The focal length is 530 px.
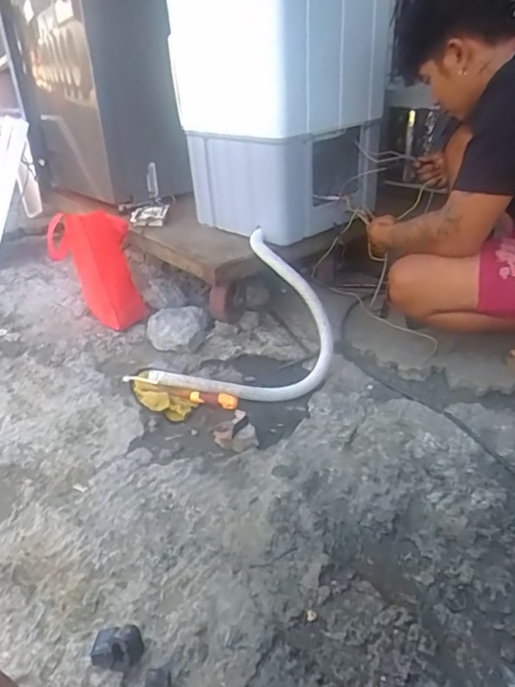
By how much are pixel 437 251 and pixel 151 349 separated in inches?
30.68

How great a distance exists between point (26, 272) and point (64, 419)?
0.987m

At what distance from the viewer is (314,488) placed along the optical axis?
982 mm

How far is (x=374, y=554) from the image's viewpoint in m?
0.872

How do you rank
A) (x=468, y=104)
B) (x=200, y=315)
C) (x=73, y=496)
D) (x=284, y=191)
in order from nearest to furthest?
1. (x=73, y=496)
2. (x=468, y=104)
3. (x=284, y=191)
4. (x=200, y=315)

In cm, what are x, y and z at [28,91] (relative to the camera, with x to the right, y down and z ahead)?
(-89.6, -98.5, 208.3)

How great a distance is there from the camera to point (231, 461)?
3.449ft

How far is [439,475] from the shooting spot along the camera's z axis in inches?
39.39

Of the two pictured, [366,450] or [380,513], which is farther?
[366,450]

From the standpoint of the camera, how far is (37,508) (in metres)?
0.960

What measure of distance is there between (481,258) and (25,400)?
1.051 meters

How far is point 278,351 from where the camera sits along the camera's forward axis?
141.0 cm

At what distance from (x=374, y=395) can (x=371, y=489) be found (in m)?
0.300

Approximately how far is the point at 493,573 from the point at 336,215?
3.183 feet

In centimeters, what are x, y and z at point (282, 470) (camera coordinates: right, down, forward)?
(4.7, 24.2, 101.2)

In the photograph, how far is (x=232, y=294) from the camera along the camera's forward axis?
1455 mm

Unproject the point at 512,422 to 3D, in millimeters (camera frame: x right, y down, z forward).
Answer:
(538, 167, 1121)

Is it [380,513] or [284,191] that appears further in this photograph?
[284,191]

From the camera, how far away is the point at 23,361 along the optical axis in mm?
1422

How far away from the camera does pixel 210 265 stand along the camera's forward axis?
134.7 centimetres

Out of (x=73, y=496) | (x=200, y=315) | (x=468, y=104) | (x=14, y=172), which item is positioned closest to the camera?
(x=73, y=496)

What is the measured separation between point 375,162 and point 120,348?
0.859 meters

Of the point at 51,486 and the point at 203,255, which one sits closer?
the point at 51,486
